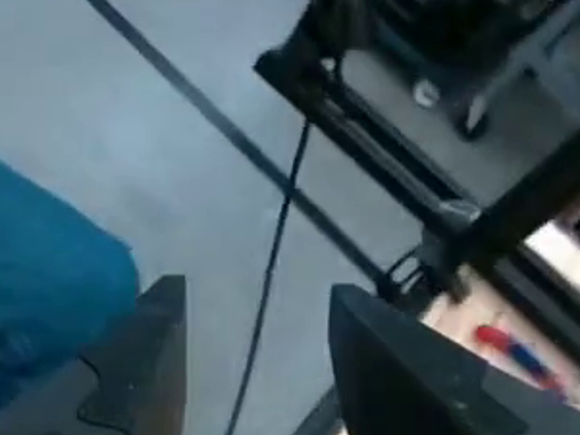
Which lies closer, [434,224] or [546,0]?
[434,224]

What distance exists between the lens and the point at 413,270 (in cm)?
57.4

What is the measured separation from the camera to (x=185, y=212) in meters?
1.536

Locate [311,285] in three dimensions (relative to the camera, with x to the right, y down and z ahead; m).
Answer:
(0.046, 0.171, 1.602)

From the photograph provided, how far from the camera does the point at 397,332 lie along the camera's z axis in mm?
88

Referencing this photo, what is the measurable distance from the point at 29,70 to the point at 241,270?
772 millimetres

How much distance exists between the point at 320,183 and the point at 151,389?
1813 mm

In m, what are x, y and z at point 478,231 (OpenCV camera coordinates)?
(0.166, 0.012, 0.588)

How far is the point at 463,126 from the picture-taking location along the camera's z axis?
2492 mm

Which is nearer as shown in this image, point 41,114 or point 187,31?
point 41,114

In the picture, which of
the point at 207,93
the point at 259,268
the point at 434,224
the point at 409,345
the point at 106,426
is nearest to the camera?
the point at 106,426

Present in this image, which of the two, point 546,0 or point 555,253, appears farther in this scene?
point 546,0

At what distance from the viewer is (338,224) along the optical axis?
5.911 feet

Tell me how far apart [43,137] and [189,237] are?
1.422 ft

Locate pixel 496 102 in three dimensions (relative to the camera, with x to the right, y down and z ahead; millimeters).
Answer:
(864, -493, 2793)

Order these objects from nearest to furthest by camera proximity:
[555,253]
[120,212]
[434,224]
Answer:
[434,224], [555,253], [120,212]

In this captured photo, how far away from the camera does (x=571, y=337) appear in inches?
23.33

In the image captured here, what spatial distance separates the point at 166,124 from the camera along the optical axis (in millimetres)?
1706

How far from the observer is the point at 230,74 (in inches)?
79.28

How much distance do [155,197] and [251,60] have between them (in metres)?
0.804

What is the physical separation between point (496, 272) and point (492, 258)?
15mm

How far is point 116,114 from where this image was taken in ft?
5.335

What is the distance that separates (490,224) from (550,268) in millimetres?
106
